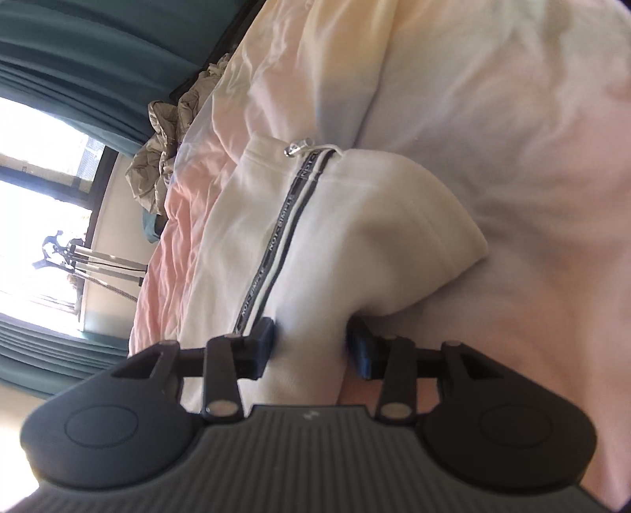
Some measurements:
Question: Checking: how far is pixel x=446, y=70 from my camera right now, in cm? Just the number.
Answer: 16.2

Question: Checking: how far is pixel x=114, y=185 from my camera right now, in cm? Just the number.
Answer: 134.1

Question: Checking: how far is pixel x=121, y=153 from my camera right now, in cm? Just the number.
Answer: 129.6

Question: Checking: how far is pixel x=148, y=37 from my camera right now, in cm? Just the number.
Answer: 103.1

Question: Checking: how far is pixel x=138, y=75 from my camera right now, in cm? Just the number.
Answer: 110.4

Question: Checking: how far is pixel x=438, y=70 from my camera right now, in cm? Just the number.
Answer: 16.8

